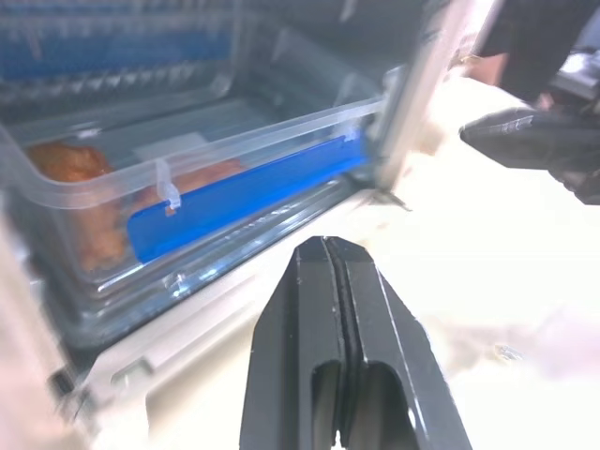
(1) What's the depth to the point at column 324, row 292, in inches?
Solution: That's 2.8 in.
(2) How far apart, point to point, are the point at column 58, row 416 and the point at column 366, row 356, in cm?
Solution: The distance is about 17.5 cm.
